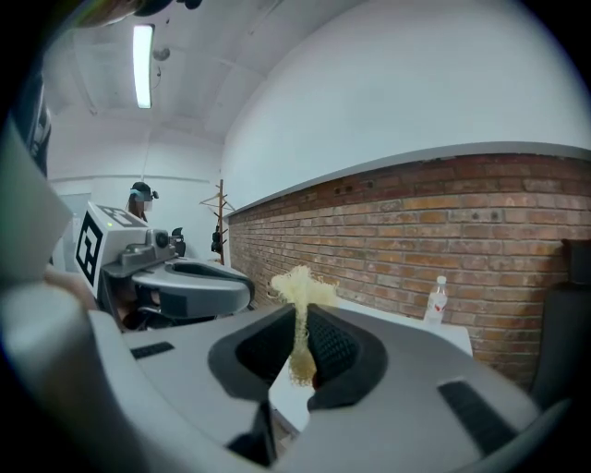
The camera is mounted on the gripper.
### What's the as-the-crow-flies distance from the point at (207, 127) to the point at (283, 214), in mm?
Around 2520 millimeters

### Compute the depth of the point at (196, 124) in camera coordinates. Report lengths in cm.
Around 172.9 centimeters

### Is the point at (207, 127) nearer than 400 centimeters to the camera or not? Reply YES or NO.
YES

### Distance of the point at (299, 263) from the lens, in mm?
Around 1009 millimeters

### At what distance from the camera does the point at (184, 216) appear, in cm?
Around 194.1 centimeters

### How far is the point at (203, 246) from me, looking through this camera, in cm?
Around 213.6 centimeters

